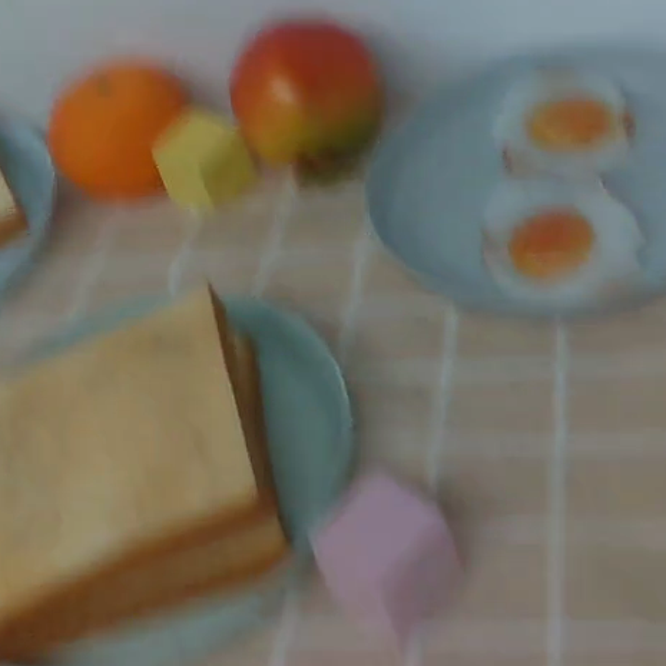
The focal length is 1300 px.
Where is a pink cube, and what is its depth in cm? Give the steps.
Location: (385, 550)
Endpoints: (334, 513), (445, 602)
Size in the image = sqrt((445 - 334)^2 + (602 - 513)^2) = 142 px
Real size ≈ 4.9 cm
Distance from the camera = focal length * real size / size in the image = 1300 * 4.9 / 142 = 44.9 cm
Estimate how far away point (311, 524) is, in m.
0.48
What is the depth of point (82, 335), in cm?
60.1
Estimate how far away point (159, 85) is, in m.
0.68
